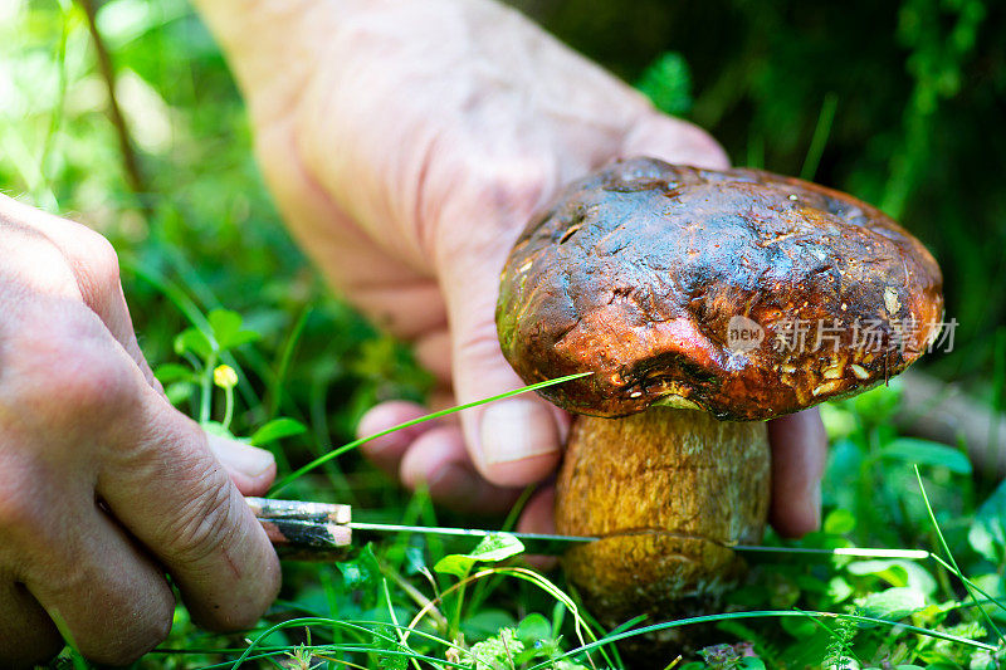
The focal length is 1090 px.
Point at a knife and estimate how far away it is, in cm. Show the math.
Position in the image: (341, 533)
Opposite edges: (260, 523), (929, 553)
Apparent size = sqrt((929 - 260)^2 + (553 - 523)^2) = 670 px
True size ≈ 11.4 cm
Distance from the camera = focal length * true size / apparent size = 1090 * 11.4 / 670 = 18.5 cm
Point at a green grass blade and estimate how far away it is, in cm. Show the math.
Position in the image: (406, 425)
Opposite edges: (268, 495), (590, 372)
Apparent size = sqrt((590 - 268)^2 + (495 - 372)^2) = 345 px
True size ≈ 6.2 cm
Distance from the camera = focal length * true size / apparent size = 1090 * 6.2 / 345 = 19.6 cm
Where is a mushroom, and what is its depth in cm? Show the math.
Position in the image: (697, 355)
Opposite edges: (572, 581), (799, 181)
Apparent size = sqrt((799 - 572)^2 + (581 - 181)^2) = 460 px
True size ≈ 7.4 cm
Distance from the camera = focal length * true size / apparent size = 1090 * 7.4 / 460 = 17.5 cm
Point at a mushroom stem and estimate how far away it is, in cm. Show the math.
Position in the image: (662, 510)
Opposite edges: (586, 598), (735, 422)
Apparent size = sqrt((735 - 586)^2 + (598 - 422)^2) = 231 px
True size ≈ 4.2 cm
Distance from the camera = focal length * true size / apparent size = 1090 * 4.2 / 231 = 19.8 cm
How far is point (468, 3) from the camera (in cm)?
27.8
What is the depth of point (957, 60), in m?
0.289
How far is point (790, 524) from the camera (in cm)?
21.6
